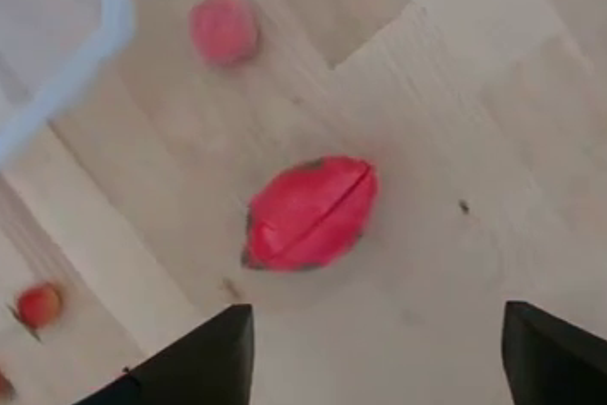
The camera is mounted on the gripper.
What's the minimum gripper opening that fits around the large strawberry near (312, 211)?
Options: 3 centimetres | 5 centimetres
5 centimetres
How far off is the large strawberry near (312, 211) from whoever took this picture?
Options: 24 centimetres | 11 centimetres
24 centimetres
